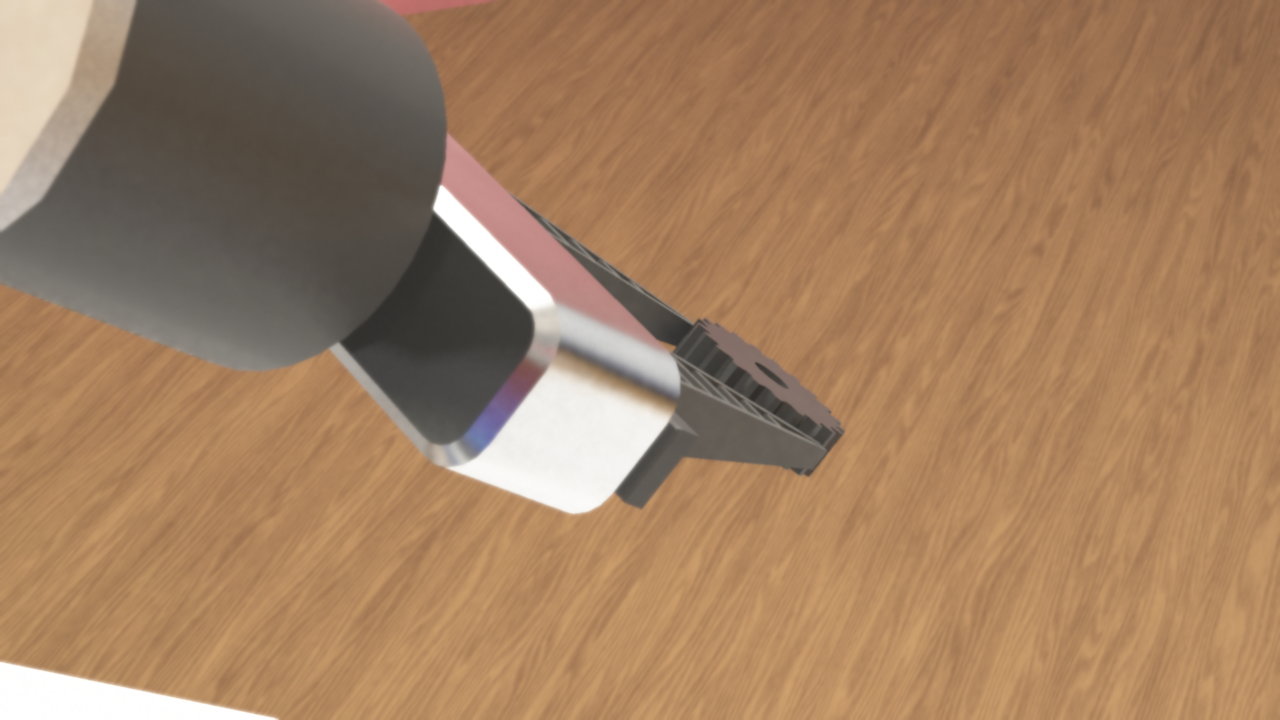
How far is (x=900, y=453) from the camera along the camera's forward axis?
2.627m

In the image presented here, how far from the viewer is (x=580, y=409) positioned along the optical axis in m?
0.414

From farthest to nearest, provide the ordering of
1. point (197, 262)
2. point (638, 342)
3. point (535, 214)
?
point (535, 214) → point (638, 342) → point (197, 262)

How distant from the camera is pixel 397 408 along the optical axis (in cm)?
41.4

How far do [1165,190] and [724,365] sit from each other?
8.762ft

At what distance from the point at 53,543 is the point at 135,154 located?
7.161ft

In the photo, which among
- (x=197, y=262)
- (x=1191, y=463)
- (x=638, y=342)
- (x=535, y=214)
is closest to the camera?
(x=197, y=262)

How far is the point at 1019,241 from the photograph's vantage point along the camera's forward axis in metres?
3.022

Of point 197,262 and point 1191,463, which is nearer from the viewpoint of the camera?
point 197,262

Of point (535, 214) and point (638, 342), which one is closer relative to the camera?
point (638, 342)

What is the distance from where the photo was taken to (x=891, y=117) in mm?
3318

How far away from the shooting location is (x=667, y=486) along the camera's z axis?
2577mm

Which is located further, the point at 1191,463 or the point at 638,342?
the point at 1191,463

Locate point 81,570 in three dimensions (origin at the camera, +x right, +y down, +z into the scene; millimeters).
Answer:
(-489, 184, 2458)

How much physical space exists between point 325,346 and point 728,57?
3091mm

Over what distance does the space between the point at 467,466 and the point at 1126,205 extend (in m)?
2.756

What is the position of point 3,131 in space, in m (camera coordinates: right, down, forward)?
(-0.076, -0.027, 0.335)

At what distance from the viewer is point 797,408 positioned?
1.743ft

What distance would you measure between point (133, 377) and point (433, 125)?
239.8cm

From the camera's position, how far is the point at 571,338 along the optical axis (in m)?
0.406

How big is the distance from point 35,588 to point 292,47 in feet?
6.925

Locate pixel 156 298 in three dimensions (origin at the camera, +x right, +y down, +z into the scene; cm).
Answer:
(-6.8, -0.9, 39.6)

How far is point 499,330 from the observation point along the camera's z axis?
407 millimetres
